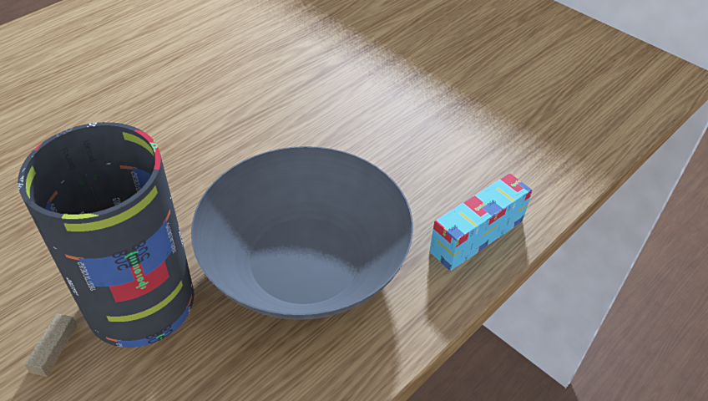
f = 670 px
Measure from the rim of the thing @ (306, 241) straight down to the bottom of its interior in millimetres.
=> 59 mm
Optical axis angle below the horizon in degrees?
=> 47°
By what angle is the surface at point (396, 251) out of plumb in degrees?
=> 38°
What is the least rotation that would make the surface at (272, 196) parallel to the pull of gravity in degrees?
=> 47°
